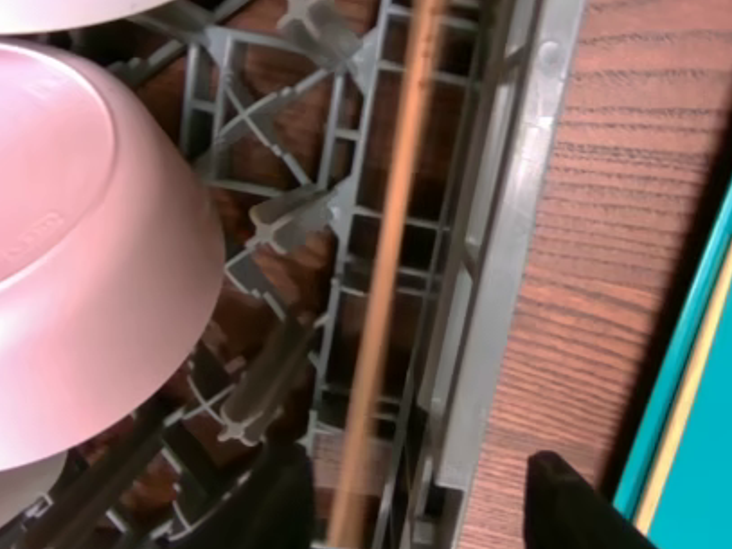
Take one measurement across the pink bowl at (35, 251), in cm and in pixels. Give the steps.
Physical size ≈ 10.3 cm
Opposite edges: (34, 47), (34, 461)
Apparent size = 461 - 47 = 414 px
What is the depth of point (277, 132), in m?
0.221
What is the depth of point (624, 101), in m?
0.226
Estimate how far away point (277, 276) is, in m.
0.233
